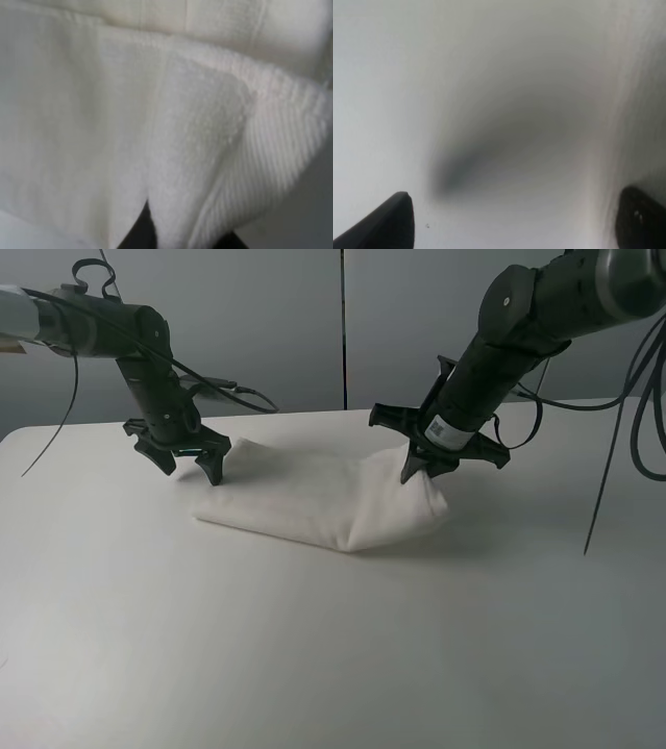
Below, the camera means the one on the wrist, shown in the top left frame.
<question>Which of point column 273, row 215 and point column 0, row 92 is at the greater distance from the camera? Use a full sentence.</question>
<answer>Of point column 273, row 215 and point column 0, row 92, the more remote from the camera is point column 0, row 92.</answer>
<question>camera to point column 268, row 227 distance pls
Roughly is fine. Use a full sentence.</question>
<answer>The distance between the lens and point column 268, row 227 is 19 cm.</answer>
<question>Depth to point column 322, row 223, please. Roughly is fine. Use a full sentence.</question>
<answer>Looking through the camera, point column 322, row 223 is about 18 cm away.</answer>
